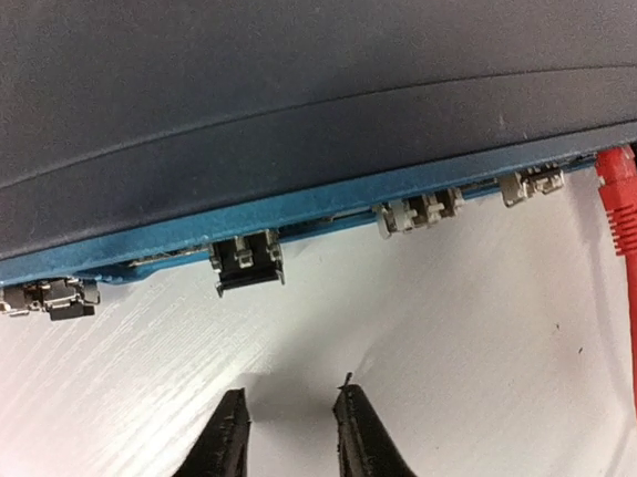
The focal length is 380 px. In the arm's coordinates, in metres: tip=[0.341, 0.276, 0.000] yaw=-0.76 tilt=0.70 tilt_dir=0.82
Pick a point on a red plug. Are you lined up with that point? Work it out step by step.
Red plug: at (623, 195)
Going straight down, the gripper lands at: (291, 402)
Offset right in the image: about 0.093 m
Offset up in the image: about 0.050 m
Image right, in the arm's axes = (cos(yaw), sin(yaw)) = (cos(-0.76), sin(-0.76)) = (0.725, -0.689)
Image up, in the arm's axes = (-sin(yaw), cos(yaw)) = (0.689, 0.725)
Move = offset right * image right + offset up * image up = 0.093 * (0.725, -0.689) + 0.050 * (0.689, 0.725) = (0.102, -0.028) m
Target = tip + move = (0.341, 0.276) + (0.102, -0.028) = (0.443, 0.248) m
Distance to move = sqrt(0.102^2 + (-0.028)^2) = 0.106 m
Lined up (within 0.02 m)? 0.106 >= 0.02, so no
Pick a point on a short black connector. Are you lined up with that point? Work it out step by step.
Short black connector: at (247, 261)
Going straight down, the gripper lands at: (291, 402)
Offset right in the image: about -0.008 m
Offset up in the image: about 0.036 m
Image right, in the arm's axes = (cos(yaw), sin(yaw)) = (cos(-0.76), sin(-0.76)) = (0.725, -0.689)
Image up, in the arm's axes = (-sin(yaw), cos(yaw)) = (0.689, 0.725)
Move = offset right * image right + offset up * image up = -0.008 * (0.725, -0.689) + 0.036 * (0.689, 0.725) = (0.019, 0.032) m
Target = tip + move = (0.341, 0.276) + (0.019, 0.032) = (0.360, 0.308) m
Distance to move = sqrt(0.019^2 + 0.032^2) = 0.037 m
Lined up (within 0.02 m)? 0.037 >= 0.02, so no
